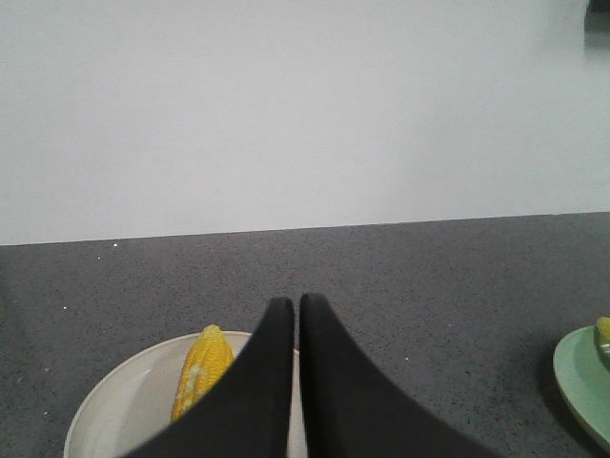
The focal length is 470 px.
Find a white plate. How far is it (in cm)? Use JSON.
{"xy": [126, 409], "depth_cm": 37.0}
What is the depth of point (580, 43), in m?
0.67
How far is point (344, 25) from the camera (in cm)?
60.0
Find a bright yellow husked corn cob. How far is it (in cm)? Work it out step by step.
Position in the image: (208, 360)
Endpoints: (170, 416), (223, 336)
Size in the image = √((223 − 170)² + (416 − 336)²) = 96 px
True size ≈ 7.5 cm
Depth = focal length × true size ÷ size in the image = 470 × 7.5 ÷ 96 = 36.7 cm
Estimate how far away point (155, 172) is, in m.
0.63
